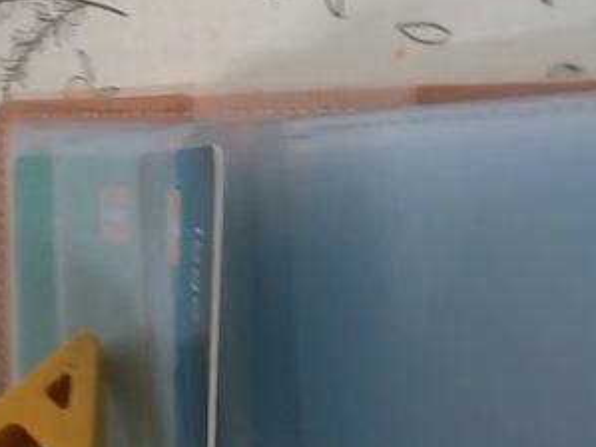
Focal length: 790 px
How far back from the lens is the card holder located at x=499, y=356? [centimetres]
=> 10.2 centimetres
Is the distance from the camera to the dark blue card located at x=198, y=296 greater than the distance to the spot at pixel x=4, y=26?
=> no
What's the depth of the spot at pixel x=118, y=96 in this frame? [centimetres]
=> 14.7 centimetres
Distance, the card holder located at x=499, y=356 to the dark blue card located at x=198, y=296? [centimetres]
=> 4.2 centimetres
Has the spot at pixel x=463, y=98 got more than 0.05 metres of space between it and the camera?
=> yes
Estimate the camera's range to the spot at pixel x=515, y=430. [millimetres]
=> 100 millimetres
